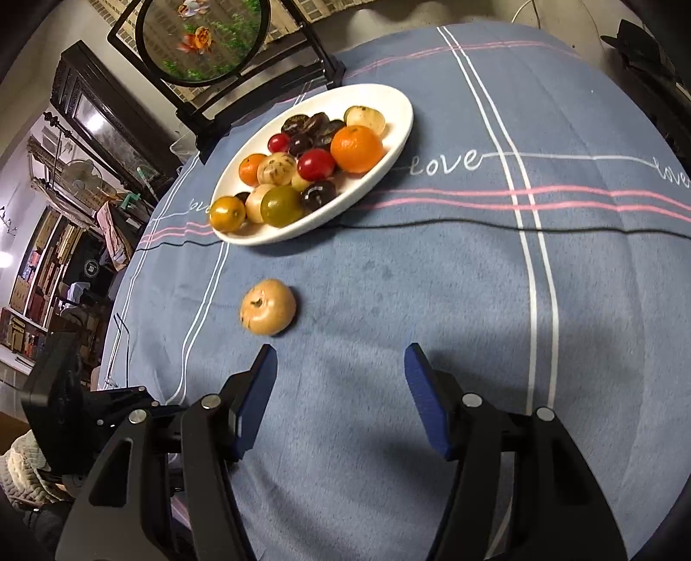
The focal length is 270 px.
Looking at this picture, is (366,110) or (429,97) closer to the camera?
(366,110)

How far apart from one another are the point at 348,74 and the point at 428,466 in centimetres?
55.0

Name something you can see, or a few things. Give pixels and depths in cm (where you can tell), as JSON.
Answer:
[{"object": "white plate", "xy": [388, 143]}, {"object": "tan fruit", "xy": [268, 306], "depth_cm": 18.8}, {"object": "black stand", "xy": [207, 39]}]

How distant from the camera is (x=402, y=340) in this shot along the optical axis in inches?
6.11

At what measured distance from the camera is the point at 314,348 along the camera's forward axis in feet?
0.59

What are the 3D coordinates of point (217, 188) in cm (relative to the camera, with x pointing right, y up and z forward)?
(-16.4, 12.3, 30.7)

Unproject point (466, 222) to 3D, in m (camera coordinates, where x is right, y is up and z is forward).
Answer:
(0.084, 0.041, 0.164)

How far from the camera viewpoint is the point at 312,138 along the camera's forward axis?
28.0 cm

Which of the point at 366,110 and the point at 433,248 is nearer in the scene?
the point at 433,248

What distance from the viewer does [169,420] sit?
0.223 feet

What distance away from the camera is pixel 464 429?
0.07 meters

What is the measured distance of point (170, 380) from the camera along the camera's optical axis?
24.4 centimetres

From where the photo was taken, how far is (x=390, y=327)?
16.3cm

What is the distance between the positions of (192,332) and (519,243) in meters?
0.31

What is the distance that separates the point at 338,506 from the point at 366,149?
0.26 m

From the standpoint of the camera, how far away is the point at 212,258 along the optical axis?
11.93 inches

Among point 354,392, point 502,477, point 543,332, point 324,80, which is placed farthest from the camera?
point 324,80

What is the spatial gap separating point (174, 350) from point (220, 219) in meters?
0.17
